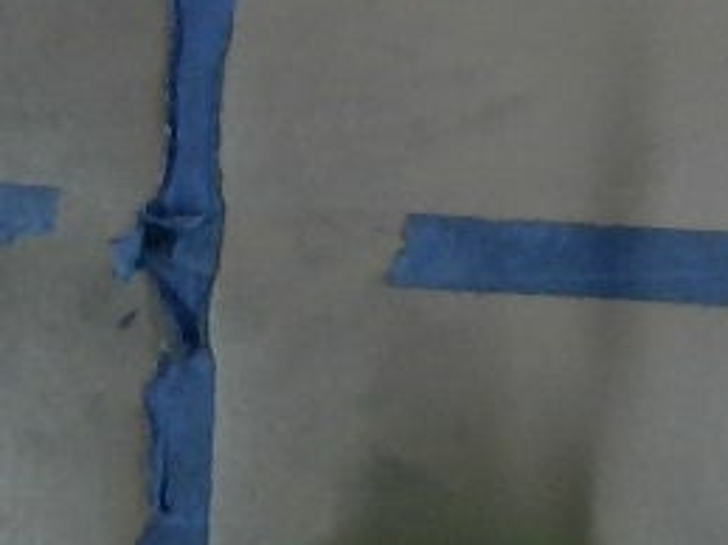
What's the z-distance of pixel (720,352) from the camera? -> 18.0 centimeters
What's the depth to pixel (439,206)? -> 17.8 centimeters
the depth at pixel (453,88)? -> 17.6 centimeters
camera to pixel (690,285) distance pls -> 17.9 centimeters
Does pixel (192,290) sit beyond the 30 centimeters mark from the camera? -> no
Tell me how far it is between pixel (192,290) and pixel (690,285). -> 6.8 centimeters
How far is pixel (720,352) located from pixel (335,141)? -> 6.1 centimeters
From where this photo was taken, how far away is pixel (622,223)? -> 17.8 centimeters
